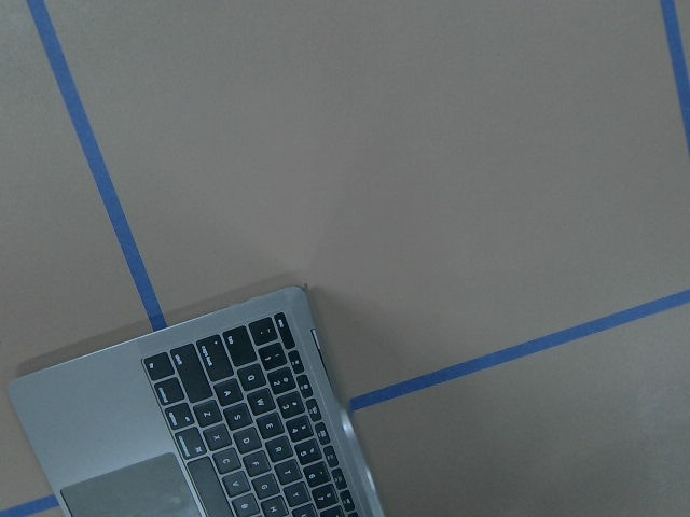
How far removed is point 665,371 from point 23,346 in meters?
0.467

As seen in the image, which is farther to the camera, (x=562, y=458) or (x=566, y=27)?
(x=562, y=458)

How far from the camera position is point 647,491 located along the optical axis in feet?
1.294

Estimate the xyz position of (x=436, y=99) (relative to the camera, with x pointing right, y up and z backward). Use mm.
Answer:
(61, 109, -338)

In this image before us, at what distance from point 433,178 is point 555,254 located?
0.347 feet

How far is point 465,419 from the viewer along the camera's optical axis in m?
0.374

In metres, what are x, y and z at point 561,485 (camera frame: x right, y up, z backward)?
(0.168, -0.175, -0.388)

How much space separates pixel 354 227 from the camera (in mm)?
346

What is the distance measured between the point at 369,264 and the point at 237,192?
103mm

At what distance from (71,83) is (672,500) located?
21.21 inches

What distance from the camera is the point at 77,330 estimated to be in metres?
0.341

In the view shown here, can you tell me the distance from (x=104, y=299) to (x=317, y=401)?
161 mm

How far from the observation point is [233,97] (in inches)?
12.92

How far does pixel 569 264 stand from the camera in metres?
0.362

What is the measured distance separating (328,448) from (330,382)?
46 millimetres

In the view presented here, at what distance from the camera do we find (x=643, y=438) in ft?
1.271

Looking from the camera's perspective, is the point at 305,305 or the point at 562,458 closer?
the point at 305,305

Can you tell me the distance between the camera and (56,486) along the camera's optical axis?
341 mm

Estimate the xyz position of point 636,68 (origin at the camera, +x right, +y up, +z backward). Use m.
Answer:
(0.202, 0.133, -0.345)

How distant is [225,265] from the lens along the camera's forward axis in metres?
0.343
